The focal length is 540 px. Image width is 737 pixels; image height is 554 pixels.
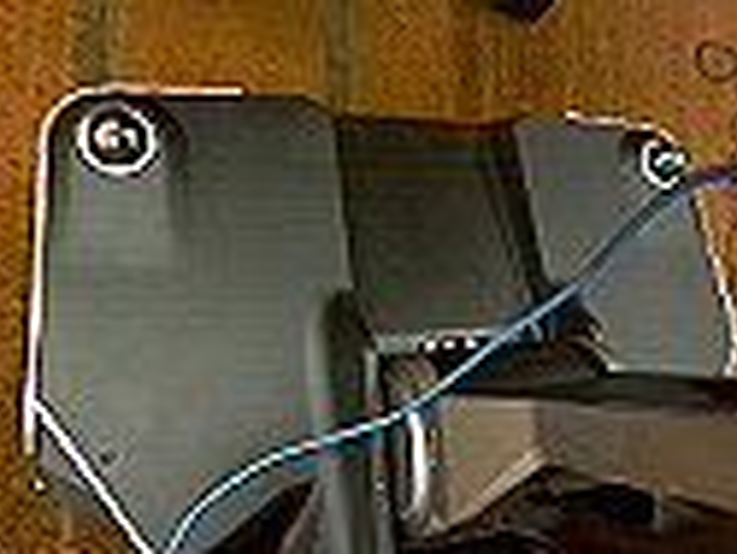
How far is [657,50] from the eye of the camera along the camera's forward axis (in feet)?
3.26

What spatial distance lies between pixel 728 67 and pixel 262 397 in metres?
1.15

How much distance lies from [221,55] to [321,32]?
0.503 ft

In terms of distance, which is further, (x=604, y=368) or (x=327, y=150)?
(x=327, y=150)

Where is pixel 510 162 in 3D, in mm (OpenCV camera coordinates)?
(144, -117, 537)

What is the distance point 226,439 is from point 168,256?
0.14 meters

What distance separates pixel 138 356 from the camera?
0.40m

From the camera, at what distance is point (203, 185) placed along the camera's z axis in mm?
435

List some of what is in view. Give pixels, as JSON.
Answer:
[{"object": "blue cable", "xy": [498, 344]}]

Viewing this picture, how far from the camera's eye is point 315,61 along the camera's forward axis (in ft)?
2.58

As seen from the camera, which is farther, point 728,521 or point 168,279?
point 168,279

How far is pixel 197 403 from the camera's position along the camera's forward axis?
402mm

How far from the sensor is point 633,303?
52.6 cm

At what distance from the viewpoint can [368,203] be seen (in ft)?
1.65

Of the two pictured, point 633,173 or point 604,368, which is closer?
point 604,368

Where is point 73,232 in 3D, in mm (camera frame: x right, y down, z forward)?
(-215, -32, 405)

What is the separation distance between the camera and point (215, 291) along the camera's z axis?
419 mm
